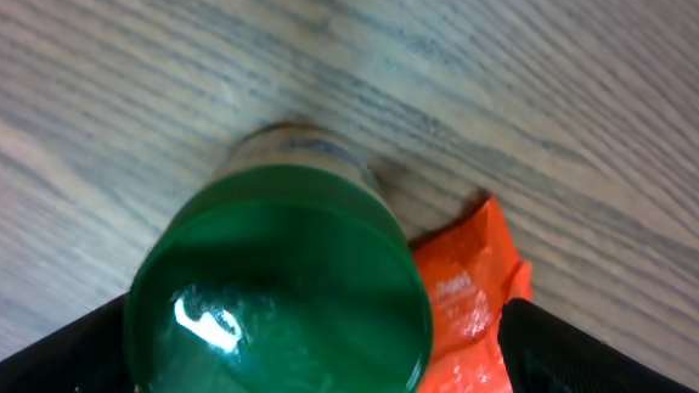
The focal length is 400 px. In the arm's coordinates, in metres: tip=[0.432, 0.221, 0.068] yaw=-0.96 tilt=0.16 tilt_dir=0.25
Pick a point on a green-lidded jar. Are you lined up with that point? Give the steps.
Green-lidded jar: pixel (277, 302)
Going straight down, the gripper lands at: (324, 317)
Gap right in the image ≈ -0.010 m
Gap up in the image ≈ 0.014 m
Image right, in the arm's axes = (cos(yaw), sin(yaw)) = (cos(-0.96), sin(-0.96)) = (0.574, -0.819)
Image up, in the arm's axes = (-sin(yaw), cos(yaw)) = (0.819, 0.574)
Move = gap right × image right + gap up × image up = -0.010 × (0.574, -0.819) + 0.014 × (0.819, 0.574) = (0.006, 0.016) m
Goal = tip + move = (0.432, 0.221) + (0.006, 0.016) = (0.438, 0.237) m
Length of the move = √(0.006² + 0.016²) = 0.017 m
Lined up (within 0.02 m)? 0.017 < 0.02, so yes
